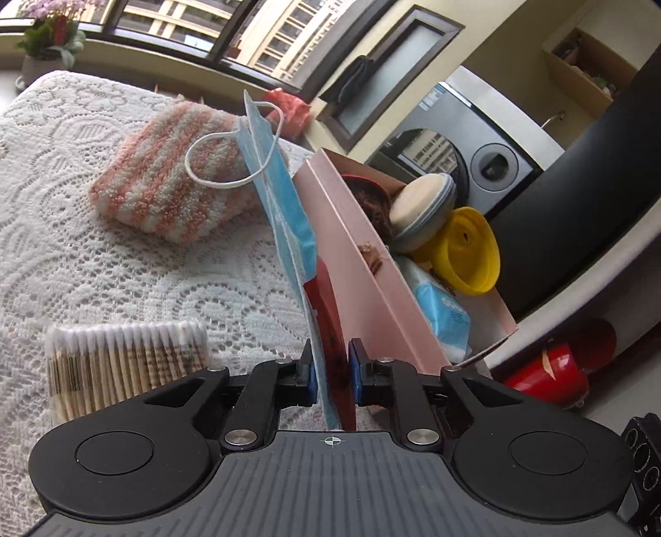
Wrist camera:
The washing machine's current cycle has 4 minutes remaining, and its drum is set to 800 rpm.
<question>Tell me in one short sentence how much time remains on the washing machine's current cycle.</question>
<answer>The current cycle has 4 minutes remaining.</answer>
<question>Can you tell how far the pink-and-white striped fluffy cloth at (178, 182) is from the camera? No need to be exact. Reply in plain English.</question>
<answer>I'd say 157 millimetres.</answer>
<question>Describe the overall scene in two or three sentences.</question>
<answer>A black and grey gripper is holding a thin blue item with a white ear loop, which looks like a face mask, above a table with a white lace cover. Other household items are on the table, including a pack of cotton swabs, a folded striped cloth and a pink box of assorted things. Windows and a front-loading washing machine are visible in the background.</answer>
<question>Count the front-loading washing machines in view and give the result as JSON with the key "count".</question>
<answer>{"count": 1}</answer>
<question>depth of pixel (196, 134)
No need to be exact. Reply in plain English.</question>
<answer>Looks like 172 millimetres.</answer>
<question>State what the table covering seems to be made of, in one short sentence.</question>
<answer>It seems to be made of lace or crocheted fabric.</answer>
